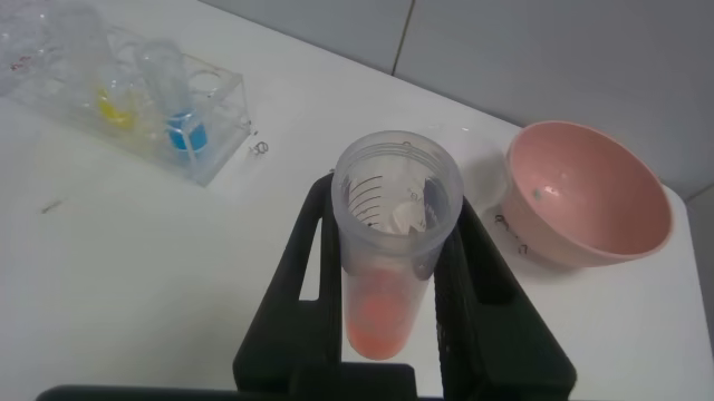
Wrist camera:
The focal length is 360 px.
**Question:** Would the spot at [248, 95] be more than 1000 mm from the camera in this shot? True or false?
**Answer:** False.

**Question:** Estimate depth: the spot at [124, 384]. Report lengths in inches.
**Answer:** 10 in.

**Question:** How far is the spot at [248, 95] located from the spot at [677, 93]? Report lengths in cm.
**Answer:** 45 cm.

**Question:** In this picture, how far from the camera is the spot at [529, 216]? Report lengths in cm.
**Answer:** 30 cm.

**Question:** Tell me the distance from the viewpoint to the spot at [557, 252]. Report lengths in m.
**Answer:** 0.31 m.

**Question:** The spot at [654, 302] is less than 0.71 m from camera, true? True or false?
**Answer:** True.

